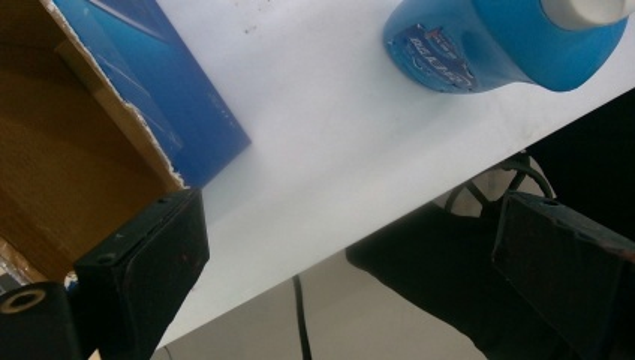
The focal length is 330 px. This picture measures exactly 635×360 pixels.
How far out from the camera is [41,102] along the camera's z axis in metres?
0.233

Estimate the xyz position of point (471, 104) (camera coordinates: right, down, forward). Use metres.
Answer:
(0.146, -0.073, 0.308)

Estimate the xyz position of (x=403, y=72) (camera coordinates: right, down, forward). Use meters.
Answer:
(0.077, -0.097, 0.291)

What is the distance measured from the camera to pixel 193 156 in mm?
179

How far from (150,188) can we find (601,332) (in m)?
0.303

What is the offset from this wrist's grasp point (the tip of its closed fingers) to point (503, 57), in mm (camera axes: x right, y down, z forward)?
(76, -64, 35)

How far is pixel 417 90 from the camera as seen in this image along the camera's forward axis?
11.84 inches

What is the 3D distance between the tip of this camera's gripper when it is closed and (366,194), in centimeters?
21.5

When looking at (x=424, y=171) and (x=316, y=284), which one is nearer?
(x=424, y=171)

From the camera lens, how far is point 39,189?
192 mm

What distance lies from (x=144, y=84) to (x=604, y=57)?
0.224m

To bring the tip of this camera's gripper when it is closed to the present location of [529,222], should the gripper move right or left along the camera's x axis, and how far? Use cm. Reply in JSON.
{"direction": "right", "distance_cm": 4.5}

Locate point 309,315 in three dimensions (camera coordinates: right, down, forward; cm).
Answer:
(-2.8, 44.9, 107.9)

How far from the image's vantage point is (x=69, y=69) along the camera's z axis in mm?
277

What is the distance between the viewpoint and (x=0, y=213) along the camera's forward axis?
6.52 inches

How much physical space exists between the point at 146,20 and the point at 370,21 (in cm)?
17.7

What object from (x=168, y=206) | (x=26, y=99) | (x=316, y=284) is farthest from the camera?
(x=316, y=284)

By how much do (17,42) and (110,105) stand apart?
7.0cm

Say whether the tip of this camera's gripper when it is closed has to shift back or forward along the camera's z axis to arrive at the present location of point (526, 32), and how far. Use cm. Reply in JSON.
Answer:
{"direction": "forward", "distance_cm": 2.0}

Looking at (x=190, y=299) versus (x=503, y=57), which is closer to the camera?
(x=503, y=57)

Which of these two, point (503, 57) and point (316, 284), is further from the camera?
point (316, 284)

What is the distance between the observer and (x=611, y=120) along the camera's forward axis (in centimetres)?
40.4

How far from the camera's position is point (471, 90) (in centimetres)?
22.4

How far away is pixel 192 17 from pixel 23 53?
0.418ft

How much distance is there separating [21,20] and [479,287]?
1.742 feet

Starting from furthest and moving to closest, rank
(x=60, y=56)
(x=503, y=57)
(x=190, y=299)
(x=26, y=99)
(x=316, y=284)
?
1. (x=316, y=284)
2. (x=190, y=299)
3. (x=60, y=56)
4. (x=26, y=99)
5. (x=503, y=57)

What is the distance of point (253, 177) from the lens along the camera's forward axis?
1.025 feet
